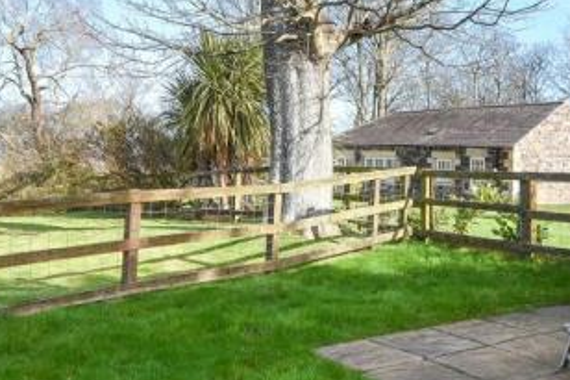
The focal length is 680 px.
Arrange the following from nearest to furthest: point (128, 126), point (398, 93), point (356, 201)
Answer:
point (356, 201) → point (128, 126) → point (398, 93)

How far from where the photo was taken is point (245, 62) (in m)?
14.9

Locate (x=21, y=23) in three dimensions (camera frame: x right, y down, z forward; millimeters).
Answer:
(-11387, -7218, 28803)

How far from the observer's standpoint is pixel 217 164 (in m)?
15.2

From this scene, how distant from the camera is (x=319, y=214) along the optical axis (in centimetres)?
936

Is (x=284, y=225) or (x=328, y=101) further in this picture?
(x=328, y=101)

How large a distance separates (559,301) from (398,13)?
3.95 meters

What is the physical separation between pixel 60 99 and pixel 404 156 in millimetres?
15251

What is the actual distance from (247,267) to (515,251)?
3.21 metres

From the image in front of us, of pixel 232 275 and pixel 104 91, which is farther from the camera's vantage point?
pixel 104 91

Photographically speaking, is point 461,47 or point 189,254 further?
point 461,47

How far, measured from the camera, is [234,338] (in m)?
5.08

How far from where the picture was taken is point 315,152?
9.59 meters

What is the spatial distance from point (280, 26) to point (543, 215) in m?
4.07

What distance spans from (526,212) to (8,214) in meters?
5.60

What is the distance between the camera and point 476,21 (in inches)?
320

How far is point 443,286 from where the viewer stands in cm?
675

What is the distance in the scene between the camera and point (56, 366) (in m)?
4.56

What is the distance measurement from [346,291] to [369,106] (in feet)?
105

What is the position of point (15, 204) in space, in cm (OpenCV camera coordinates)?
(-222, 10, 570)

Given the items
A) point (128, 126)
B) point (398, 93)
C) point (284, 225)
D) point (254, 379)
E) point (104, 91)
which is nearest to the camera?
point (254, 379)

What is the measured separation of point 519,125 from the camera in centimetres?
2709

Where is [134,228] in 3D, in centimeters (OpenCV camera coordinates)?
(-137, 33, 629)
